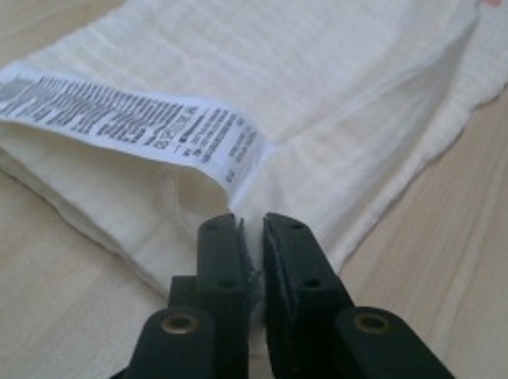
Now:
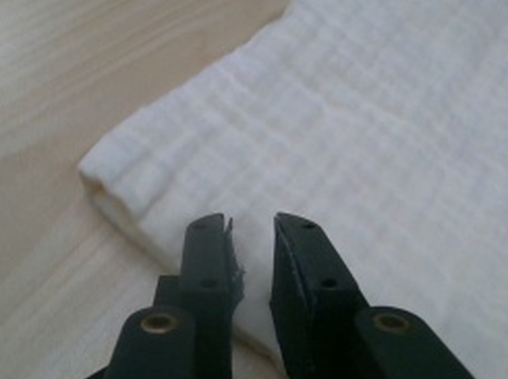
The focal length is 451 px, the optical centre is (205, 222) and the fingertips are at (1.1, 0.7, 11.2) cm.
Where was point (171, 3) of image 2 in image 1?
out of view
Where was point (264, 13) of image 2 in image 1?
out of view
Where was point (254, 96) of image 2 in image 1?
[119, 49]
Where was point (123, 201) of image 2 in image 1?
[0, 140]
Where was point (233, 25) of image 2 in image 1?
out of view
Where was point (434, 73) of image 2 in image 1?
[287, 28]
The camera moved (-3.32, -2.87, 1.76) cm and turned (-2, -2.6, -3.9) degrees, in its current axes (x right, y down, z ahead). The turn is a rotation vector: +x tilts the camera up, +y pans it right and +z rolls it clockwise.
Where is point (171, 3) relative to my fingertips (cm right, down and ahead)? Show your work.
Same point in image 1: out of view, so can't triangulate
Depth ≈ 16.9 cm
Right of the camera = (x − centre x) × depth ÷ focal length = (171 − 205) × 16.9 ÷ 451 = -1.3 cm
Down from the camera = (y − centre y) × depth ÷ focal length = (3 − 222) × 16.9 ÷ 451 = -8.2 cm
Offset = (right, down, depth) − fingertips = (-1.3, -8.2, 16.9) − (1.1, 0.7, 11.2) = (-2.4, -8.9, 5.7) cm
Between the fingers? no
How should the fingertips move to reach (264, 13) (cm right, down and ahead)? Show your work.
Same point in image 1: out of view, so can't triangulate
Depth ≈ 17.3 cm
Right of the camera = (x − centre x) × depth ÷ focal length = (264 − 205) × 17.3 ÷ 451 = 2.3 cm
Down from the camera = (y − centre y) × depth ÷ focal length = (13 − 222) × 17.3 ÷ 451 = -8.0 cm
Offset = (right, down, depth) − fingertips = (2.3, -8.0, 17.3) − (1.1, 0.7, 11.2) = (1.2, -8.7, 6.1) cm
Between the fingers? no
